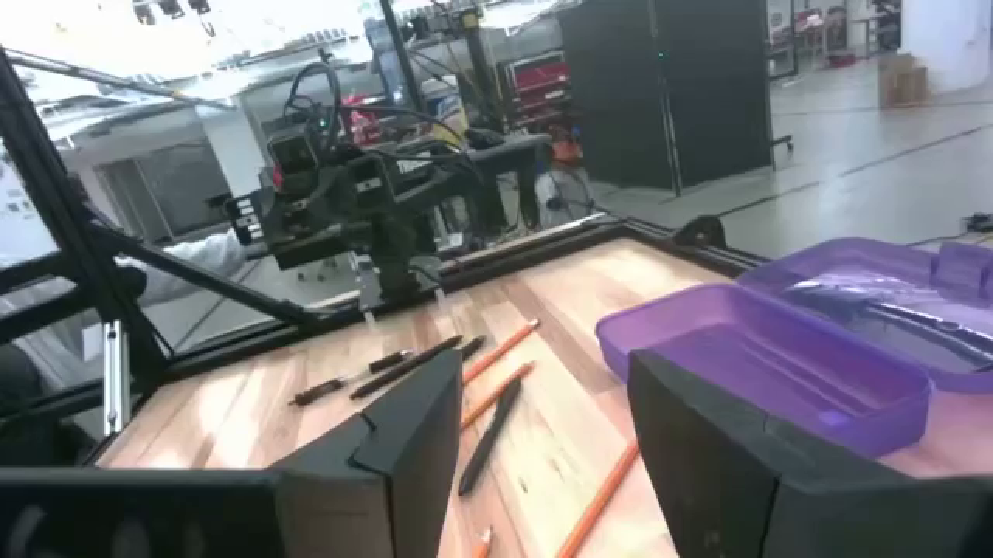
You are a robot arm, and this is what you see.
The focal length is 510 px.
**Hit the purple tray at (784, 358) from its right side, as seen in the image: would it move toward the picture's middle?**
yes

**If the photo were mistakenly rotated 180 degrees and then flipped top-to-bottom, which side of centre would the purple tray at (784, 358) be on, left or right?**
left

